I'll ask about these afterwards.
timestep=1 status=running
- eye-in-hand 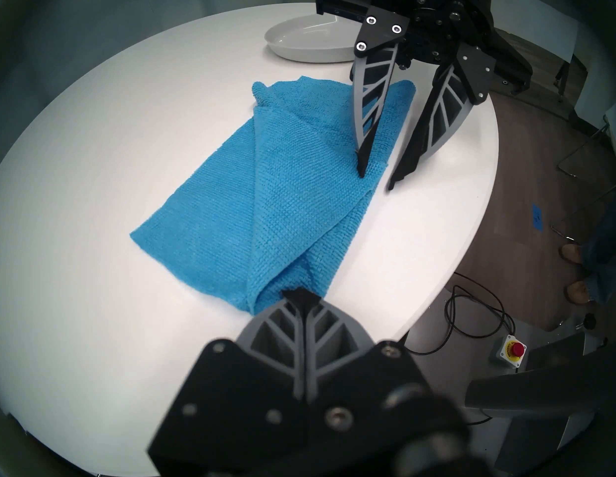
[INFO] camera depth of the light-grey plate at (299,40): 32 cm
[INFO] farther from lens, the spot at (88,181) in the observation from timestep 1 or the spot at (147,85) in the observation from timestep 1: the spot at (147,85) in the observation from timestep 1
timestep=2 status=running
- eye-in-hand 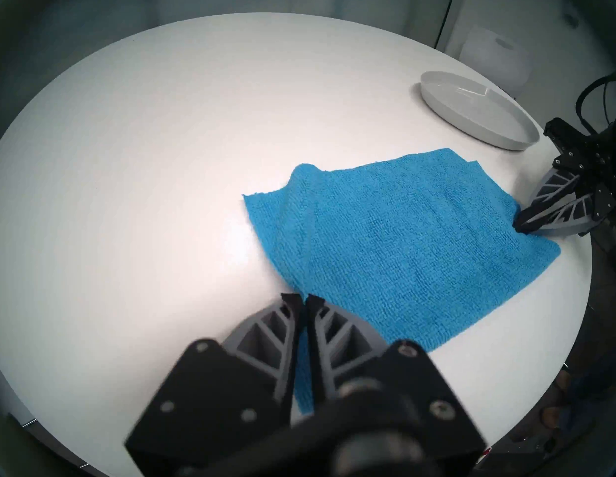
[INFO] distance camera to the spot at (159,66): 30 cm
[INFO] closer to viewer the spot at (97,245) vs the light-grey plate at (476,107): the spot at (97,245)
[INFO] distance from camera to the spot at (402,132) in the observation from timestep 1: 18 cm
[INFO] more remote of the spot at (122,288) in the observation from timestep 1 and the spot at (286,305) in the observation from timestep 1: the spot at (122,288) in the observation from timestep 1
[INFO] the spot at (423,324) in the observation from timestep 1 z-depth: 72 cm
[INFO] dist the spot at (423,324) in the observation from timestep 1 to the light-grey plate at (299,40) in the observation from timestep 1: 78 cm
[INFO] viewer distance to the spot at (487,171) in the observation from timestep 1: 15 cm
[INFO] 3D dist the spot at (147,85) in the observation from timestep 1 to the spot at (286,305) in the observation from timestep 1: 39 cm
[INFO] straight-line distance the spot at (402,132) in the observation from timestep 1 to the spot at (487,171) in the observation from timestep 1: 7 cm
